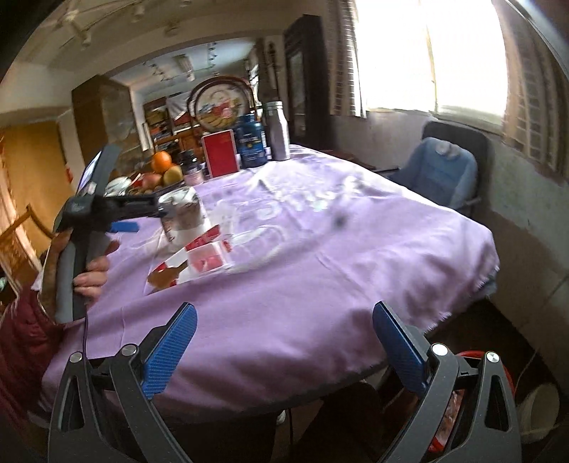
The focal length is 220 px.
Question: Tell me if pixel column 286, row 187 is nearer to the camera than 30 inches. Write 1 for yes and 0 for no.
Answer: 1

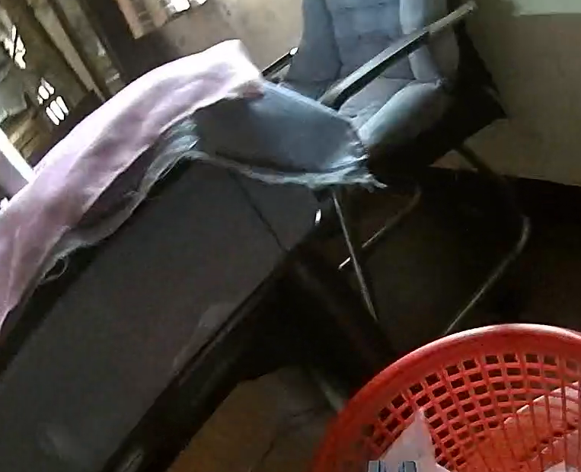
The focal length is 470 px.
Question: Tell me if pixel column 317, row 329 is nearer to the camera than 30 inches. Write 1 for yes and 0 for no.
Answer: 1

